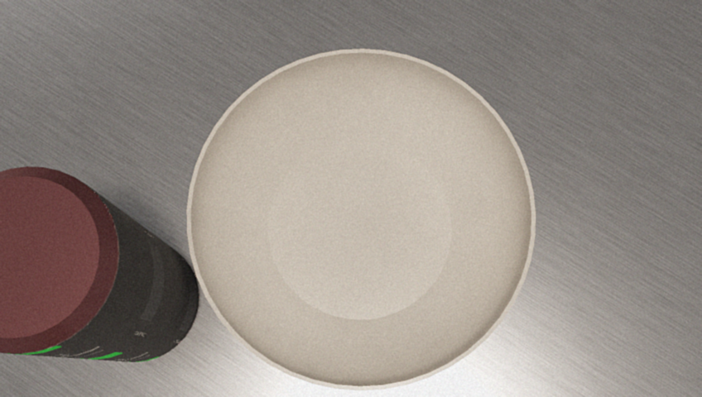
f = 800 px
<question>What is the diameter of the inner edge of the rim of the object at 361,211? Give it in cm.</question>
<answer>13.8 cm</answer>
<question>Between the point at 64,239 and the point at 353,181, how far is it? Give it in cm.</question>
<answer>16.2 cm</answer>
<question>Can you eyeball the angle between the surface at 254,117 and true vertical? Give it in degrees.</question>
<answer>32 degrees</answer>
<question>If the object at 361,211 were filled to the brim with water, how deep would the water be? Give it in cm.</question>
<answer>3.4 cm</answer>
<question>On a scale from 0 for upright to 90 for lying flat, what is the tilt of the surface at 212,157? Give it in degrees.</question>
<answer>13 degrees</answer>
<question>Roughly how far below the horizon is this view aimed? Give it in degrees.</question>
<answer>77 degrees</answer>
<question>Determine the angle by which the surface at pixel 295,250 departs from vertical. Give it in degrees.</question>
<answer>90 degrees</answer>
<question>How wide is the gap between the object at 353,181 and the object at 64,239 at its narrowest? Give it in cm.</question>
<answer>0.5 cm</answer>
